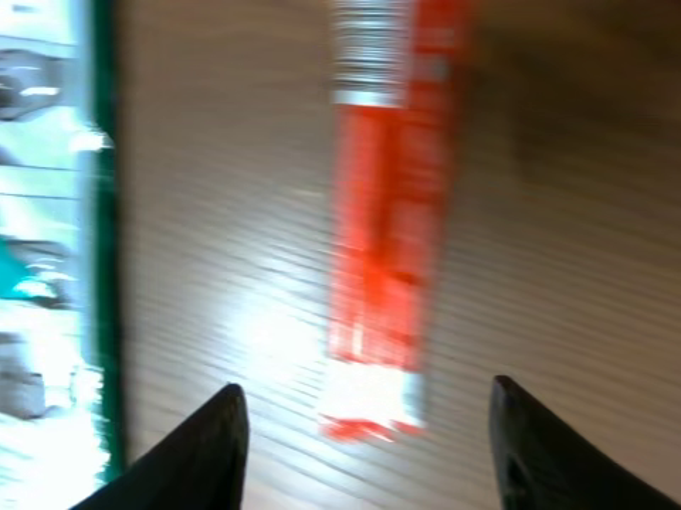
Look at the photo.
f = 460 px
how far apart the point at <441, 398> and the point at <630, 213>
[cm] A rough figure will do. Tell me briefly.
The distance separating the point at <441, 398> and the point at <630, 213> is roughly 9 centimeters.
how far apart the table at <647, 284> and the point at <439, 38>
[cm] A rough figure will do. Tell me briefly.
The distance separating the table at <647, 284> and the point at <439, 38> is roughly 10 centimeters.
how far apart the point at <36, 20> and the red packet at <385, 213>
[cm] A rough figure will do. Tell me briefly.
The distance separating the point at <36, 20> and the red packet at <385, 213> is roughly 12 centimeters.
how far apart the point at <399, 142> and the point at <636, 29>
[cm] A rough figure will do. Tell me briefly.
The distance separating the point at <399, 142> and the point at <636, 29> is roughly 7 centimeters.
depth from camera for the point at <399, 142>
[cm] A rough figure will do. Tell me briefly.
Measured from the camera, the point at <399, 142> is 14 centimeters away.
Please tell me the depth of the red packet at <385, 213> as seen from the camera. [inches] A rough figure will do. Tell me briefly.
Measured from the camera, the red packet at <385, 213> is 6 inches away.
